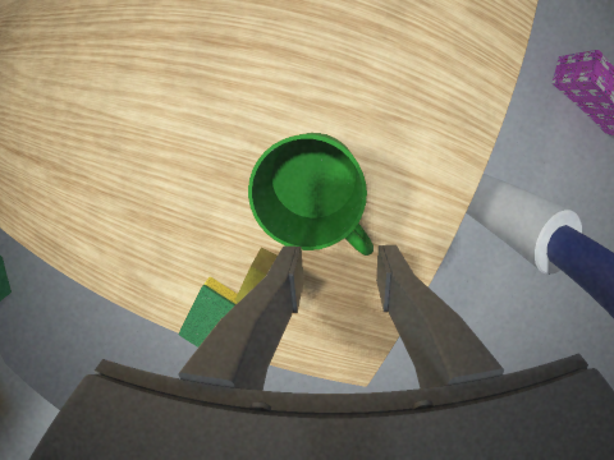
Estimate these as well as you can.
### For this image, determine the depth of pixel column 361, row 258. Give it in cm. Leave out the unit.
30.3

### Is pixel column 83, row 337 further away from the camera than the mug @ column 310, row 193? (yes/no)
yes

### How far from the camera would you say pixel column 273, row 174 is? Give it in cm. Leave out the unit.
27.5

### In this image, which is closer: pixel column 448, row 225 or pixel column 505, row 257?
pixel column 448, row 225

### Pick the nearer of the sponge @ column 207, row 311 and pixel column 498, row 106.
pixel column 498, row 106

### What is the distance between the camera and pixel column 490, row 14? Give it in cm. Leave out the unit.
19.3

### What distance is there between pixel column 83, row 337 and the sponge @ column 207, row 311? Give it in cm. Leave out the unit.
241.3

